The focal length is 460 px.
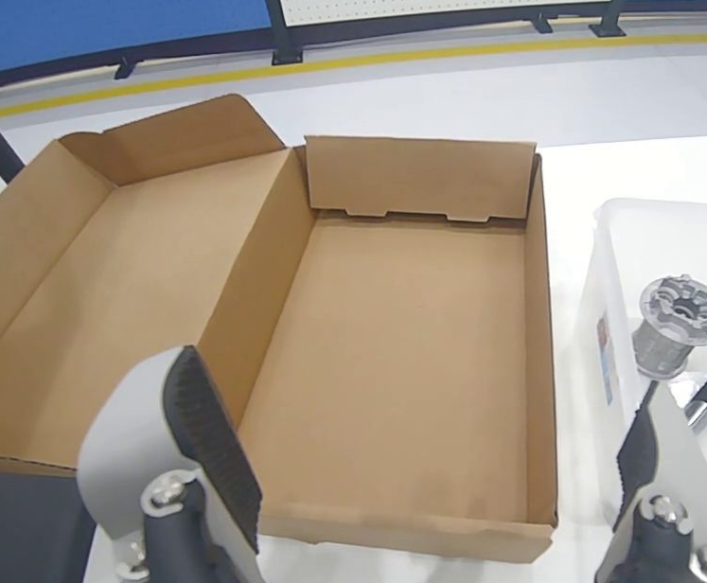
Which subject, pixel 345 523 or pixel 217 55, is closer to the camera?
pixel 345 523

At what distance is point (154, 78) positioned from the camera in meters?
1.90

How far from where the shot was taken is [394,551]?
25.2 cm

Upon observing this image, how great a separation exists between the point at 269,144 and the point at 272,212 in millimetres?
76

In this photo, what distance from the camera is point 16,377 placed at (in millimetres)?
339

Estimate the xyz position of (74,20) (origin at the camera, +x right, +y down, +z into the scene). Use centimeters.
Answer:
(-92.7, -89.7, 167.6)

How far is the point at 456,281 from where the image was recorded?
387 mm

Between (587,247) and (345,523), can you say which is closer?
(345,523)

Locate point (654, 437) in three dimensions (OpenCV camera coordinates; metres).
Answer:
(0.065, 0.031, 0.089)

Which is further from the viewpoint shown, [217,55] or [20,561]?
[217,55]

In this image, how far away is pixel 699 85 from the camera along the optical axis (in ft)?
4.99

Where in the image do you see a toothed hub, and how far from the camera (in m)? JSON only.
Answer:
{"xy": [674, 324], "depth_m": 0.273}

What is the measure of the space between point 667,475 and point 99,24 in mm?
2079

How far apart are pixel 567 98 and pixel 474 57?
0.41 m

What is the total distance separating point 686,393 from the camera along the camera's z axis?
0.953 feet

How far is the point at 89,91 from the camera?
188.5cm

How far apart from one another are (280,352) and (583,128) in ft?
4.62

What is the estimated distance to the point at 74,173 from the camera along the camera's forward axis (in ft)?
1.55
